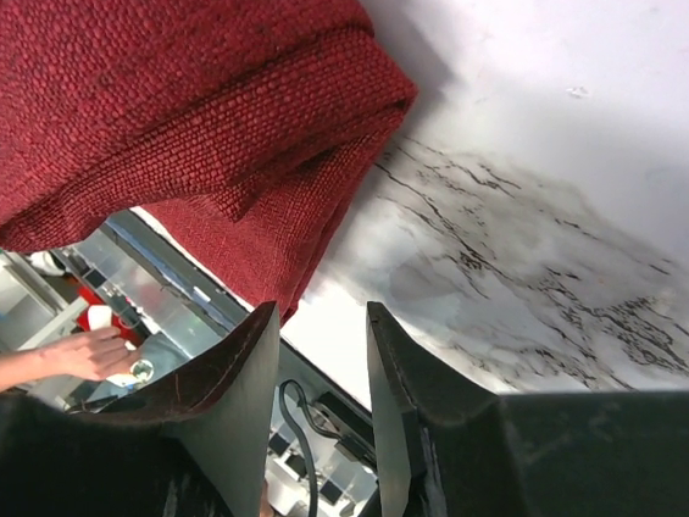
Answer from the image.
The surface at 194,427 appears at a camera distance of 7 cm.
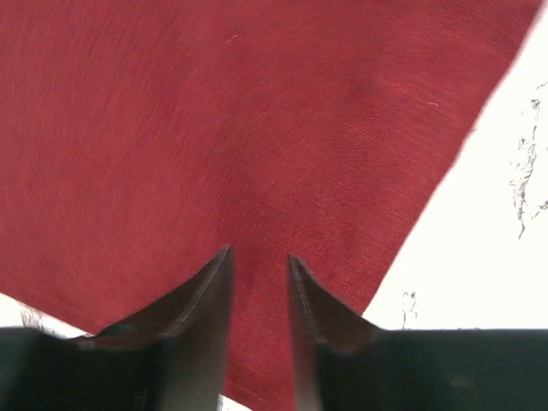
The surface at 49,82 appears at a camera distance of 17 cm.
